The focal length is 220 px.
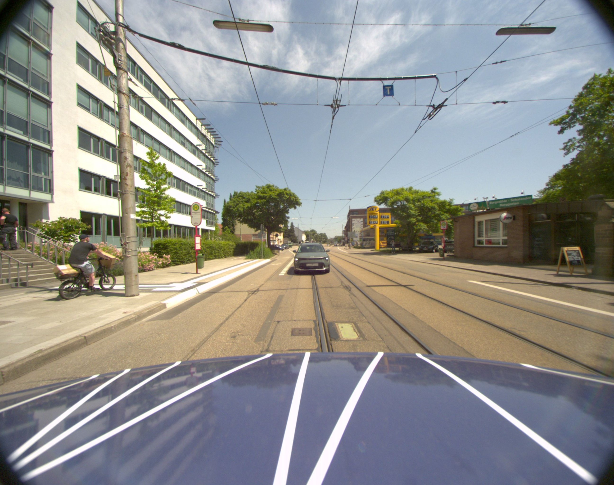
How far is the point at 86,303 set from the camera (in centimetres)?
607

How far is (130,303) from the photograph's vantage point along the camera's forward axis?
605 centimetres

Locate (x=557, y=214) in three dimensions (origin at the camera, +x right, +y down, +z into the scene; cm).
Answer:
(1261, -152, 1088)

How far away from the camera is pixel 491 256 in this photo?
14591 mm

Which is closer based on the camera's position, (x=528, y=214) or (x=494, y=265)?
(x=528, y=214)

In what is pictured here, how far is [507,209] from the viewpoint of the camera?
14.4m

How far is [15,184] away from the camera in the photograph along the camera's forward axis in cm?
1220

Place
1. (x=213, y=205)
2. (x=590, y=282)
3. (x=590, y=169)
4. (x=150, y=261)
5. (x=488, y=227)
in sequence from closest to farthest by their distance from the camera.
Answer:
1. (x=590, y=282)
2. (x=150, y=261)
3. (x=488, y=227)
4. (x=590, y=169)
5. (x=213, y=205)

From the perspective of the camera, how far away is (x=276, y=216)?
26.9 metres

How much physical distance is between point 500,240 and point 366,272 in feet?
32.2

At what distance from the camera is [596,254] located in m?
8.35

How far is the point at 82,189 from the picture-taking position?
16.3 m

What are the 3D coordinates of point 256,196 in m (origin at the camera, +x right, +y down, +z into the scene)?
(-6.14, -5.73, 25.43)

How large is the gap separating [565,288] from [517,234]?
6399 millimetres

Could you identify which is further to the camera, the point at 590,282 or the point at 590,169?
the point at 590,169

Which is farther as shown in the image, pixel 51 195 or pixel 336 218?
pixel 336 218

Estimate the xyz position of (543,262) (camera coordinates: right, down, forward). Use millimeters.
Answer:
(12677, 963, 11636)

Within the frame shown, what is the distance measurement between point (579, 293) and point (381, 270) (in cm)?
751

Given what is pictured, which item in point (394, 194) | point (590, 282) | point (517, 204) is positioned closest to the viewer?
point (590, 282)

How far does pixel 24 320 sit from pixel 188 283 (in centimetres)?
432

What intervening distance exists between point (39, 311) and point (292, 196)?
24858mm

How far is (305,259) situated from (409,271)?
20.6 feet

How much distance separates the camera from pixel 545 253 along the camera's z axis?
37.7ft
